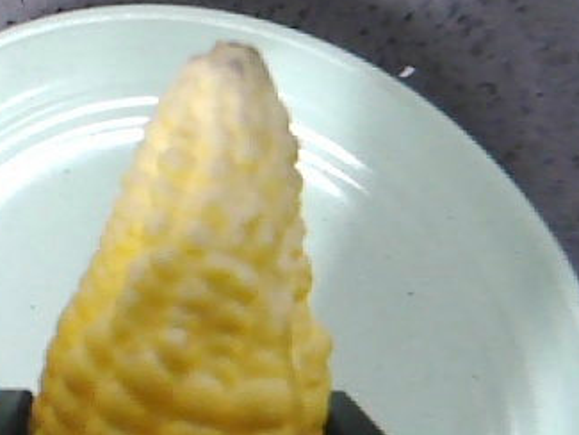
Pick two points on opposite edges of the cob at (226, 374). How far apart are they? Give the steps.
Actual span ~ 3.3 cm
Endpoints: (47, 362), (328, 381)
Apparent span = sqrt((328 - 47)**2 + (381 - 362)**2) = 282 px
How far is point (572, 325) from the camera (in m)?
0.164
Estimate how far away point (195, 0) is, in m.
0.210
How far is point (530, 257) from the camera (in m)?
0.167
